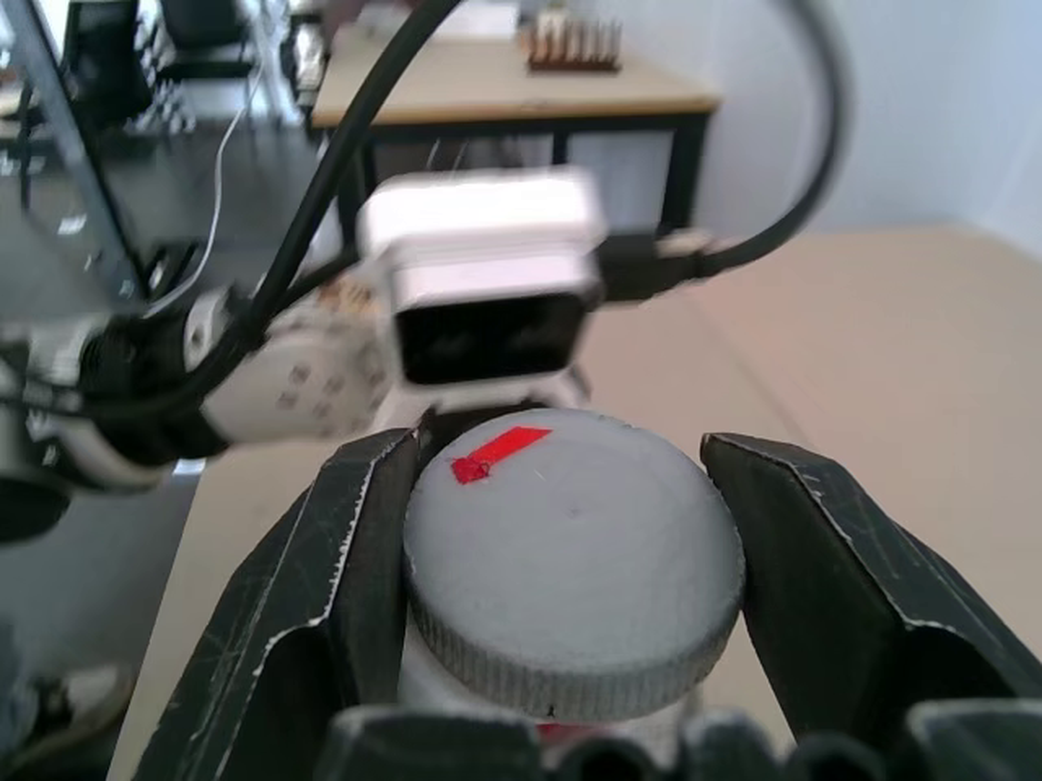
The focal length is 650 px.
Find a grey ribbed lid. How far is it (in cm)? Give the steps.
Position in the image: (577, 576)
Edges: (407, 567), (743, 567)
Span in pixels = 743 - 407 = 336 px
Actual span ≈ 4.3 cm
Distance from the camera = focal length * actual span / span in pixels = 650 * 4.3 / 336 = 8.3 cm
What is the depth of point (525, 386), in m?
0.165
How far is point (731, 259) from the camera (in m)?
0.170
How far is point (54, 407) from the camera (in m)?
0.231
